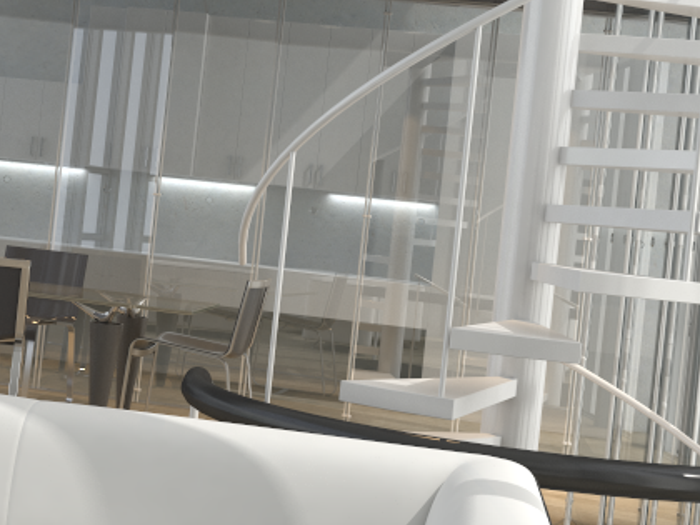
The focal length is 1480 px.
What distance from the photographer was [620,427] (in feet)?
21.1

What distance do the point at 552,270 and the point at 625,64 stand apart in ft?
7.94

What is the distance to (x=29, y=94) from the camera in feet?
30.7

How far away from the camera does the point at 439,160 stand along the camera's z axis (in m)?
9.18

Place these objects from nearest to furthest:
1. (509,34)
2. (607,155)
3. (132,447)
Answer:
(132,447)
(607,155)
(509,34)

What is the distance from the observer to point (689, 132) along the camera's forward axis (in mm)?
6405

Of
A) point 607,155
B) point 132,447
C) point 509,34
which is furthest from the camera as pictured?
point 509,34

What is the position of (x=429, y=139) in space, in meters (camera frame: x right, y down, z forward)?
(0.48, -0.76, 9.17)

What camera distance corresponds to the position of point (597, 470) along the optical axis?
4.09 m

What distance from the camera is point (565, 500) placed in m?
7.09

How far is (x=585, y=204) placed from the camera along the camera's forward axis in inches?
358

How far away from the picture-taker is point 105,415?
380 cm

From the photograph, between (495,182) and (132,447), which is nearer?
(132,447)

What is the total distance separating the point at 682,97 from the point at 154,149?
16.1 feet

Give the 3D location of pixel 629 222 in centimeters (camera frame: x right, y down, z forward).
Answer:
(84, -12, 460)

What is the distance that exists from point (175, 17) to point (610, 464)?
19.1 ft

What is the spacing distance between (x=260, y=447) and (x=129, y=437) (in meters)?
0.34

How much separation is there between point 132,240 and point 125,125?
0.73 m

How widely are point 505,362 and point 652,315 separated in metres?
1.67

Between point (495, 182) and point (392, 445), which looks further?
point (495, 182)

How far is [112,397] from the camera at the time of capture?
932 centimetres

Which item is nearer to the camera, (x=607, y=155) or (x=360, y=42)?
(x=607, y=155)

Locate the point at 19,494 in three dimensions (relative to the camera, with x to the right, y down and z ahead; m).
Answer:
(-0.84, 0.59, 3.70)
